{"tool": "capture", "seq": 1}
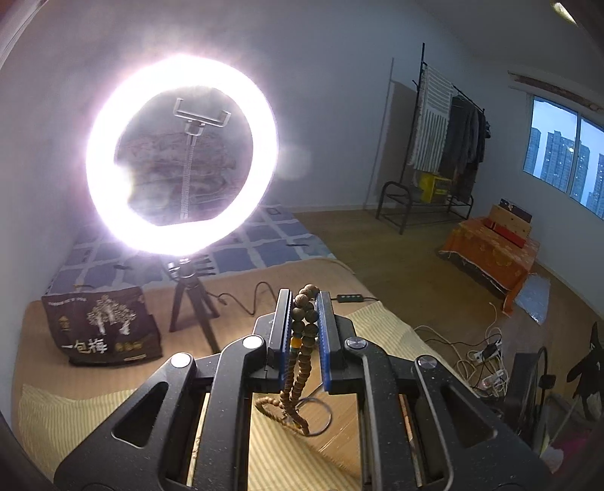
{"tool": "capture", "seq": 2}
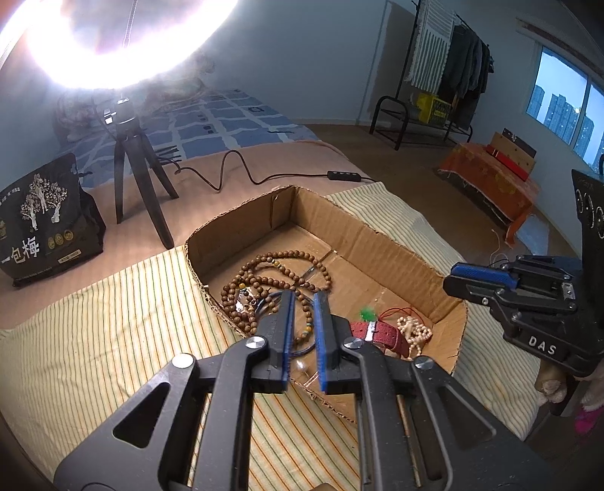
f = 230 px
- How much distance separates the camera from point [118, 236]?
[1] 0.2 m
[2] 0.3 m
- [2]
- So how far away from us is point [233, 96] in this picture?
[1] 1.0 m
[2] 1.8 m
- [1]
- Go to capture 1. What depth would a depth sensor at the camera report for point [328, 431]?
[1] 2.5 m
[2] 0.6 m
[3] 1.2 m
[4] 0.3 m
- [4]
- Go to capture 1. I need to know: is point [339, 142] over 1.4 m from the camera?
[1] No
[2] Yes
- [2]
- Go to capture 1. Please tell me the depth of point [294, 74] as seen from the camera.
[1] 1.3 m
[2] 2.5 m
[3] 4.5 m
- [1]
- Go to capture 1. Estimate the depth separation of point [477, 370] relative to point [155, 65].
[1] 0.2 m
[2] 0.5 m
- [2]
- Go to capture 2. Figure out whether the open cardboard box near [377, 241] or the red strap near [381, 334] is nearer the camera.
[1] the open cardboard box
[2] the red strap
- [2]
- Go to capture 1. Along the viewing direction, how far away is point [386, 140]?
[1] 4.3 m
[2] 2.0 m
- [2]
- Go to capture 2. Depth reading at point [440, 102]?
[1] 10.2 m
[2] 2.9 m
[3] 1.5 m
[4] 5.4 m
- [3]
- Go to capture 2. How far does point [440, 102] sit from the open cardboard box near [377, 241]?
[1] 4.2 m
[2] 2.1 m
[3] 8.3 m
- [2]
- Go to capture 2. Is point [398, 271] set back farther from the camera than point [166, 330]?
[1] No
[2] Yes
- [2]
